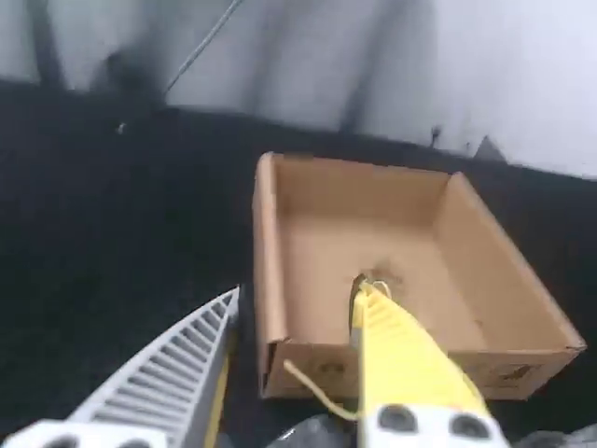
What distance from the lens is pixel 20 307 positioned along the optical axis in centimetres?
25.1

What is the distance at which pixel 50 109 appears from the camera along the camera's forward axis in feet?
1.412

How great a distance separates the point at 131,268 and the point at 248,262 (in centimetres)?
8.0

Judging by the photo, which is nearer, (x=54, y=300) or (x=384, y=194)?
(x=54, y=300)

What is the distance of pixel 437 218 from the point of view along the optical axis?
0.345 meters

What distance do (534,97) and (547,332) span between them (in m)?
0.987

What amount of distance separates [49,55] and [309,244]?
385mm

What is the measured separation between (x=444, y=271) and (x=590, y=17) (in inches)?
36.95

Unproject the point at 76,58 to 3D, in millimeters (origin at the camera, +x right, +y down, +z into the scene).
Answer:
(-240, -183, 484)

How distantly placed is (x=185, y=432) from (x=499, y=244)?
0.825ft

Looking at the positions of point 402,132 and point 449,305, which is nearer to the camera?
point 449,305

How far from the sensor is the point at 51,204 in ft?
1.065

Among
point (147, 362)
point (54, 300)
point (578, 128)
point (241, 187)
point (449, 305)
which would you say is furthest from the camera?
point (578, 128)

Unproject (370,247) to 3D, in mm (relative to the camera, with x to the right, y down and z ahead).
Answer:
(66, 22, 334)

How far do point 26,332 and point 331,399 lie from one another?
17.4 centimetres

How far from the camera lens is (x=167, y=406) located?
8.3cm

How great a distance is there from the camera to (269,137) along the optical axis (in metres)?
0.465

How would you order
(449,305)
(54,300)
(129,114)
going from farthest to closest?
(129,114) > (449,305) > (54,300)

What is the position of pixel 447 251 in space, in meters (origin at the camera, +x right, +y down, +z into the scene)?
(0.125, 0.025, 0.332)

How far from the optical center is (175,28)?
47.6 centimetres

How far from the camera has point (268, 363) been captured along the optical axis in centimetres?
20.7

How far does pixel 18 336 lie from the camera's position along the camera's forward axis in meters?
0.237

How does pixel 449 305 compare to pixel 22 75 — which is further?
pixel 22 75
